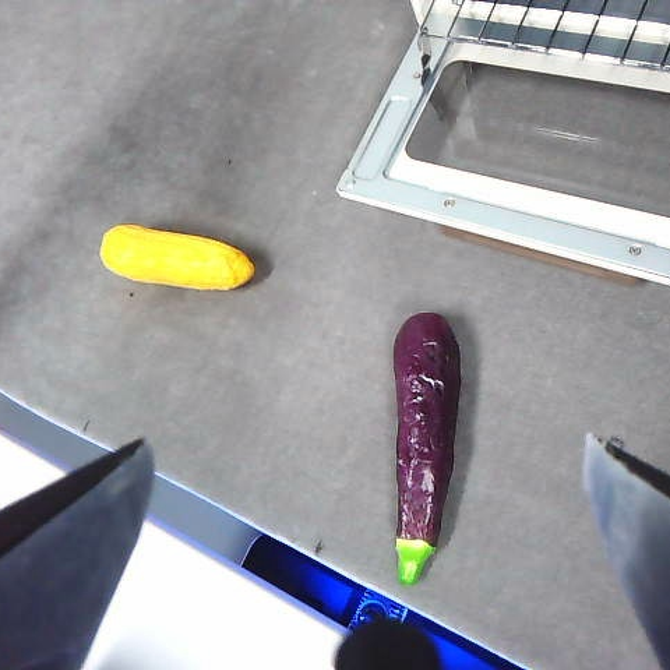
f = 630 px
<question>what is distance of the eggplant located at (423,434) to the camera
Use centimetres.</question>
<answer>It's 38.7 cm away.</answer>
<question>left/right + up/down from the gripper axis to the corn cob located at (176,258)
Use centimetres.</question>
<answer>Shift 15.2 cm to the left and 4.8 cm down.</answer>
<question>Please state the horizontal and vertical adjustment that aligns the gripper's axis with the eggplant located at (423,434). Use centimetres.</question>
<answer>Aligning the claw with the eggplant located at (423,434) in the gripper's frame takes 2.8 cm to the right and 12.6 cm down.</answer>
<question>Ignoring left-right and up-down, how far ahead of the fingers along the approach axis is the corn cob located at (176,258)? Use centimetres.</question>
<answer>The corn cob located at (176,258): 35.2 cm.</answer>
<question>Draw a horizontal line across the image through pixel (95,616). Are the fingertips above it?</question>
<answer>Yes.</answer>
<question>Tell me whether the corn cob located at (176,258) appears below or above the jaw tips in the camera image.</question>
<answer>In the camera image, the corn cob located at (176,258) is above the jaw tips.</answer>
